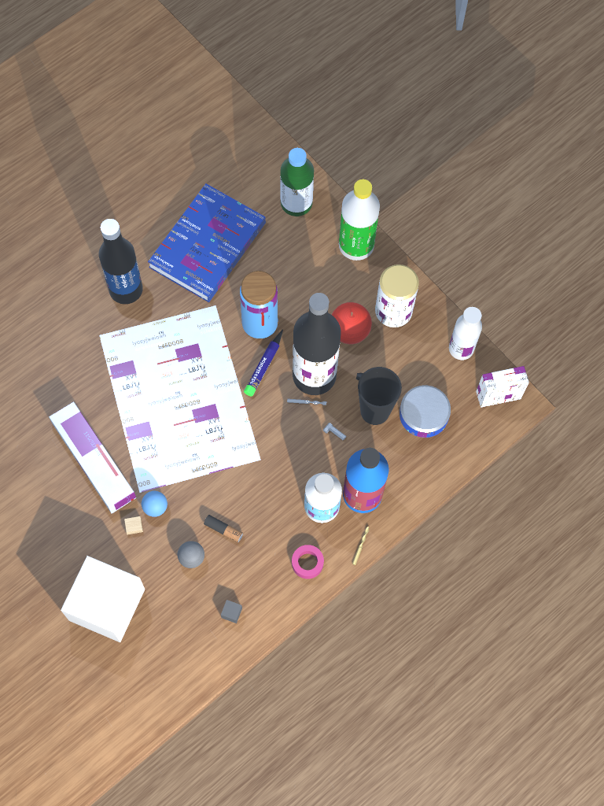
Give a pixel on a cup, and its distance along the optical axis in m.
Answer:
(378, 393), 2.235 m

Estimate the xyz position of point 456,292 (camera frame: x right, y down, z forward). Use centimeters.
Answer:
(37.0, -26.4, 313.7)

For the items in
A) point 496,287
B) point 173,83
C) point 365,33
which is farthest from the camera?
point 365,33

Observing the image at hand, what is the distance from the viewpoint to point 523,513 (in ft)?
9.674

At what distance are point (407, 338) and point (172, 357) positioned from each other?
1.350 ft

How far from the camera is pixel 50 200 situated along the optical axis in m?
2.381

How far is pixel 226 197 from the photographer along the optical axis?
236.2 cm

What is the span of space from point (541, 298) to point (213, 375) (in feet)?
3.768

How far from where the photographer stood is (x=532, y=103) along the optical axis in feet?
10.903

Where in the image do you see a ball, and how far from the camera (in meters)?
(154, 504), 2.142 meters

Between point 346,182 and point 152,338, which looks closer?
point 152,338

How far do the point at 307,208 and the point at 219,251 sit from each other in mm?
181

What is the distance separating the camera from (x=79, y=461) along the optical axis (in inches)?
85.51

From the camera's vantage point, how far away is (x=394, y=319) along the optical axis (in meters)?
2.268

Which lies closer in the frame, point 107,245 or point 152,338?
point 107,245

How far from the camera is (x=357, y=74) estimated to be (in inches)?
131.73

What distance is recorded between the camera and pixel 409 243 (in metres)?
3.180

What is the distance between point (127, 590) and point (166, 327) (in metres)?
0.496

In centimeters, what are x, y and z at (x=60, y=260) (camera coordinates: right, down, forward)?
(-43.1, -25.3, 233.9)
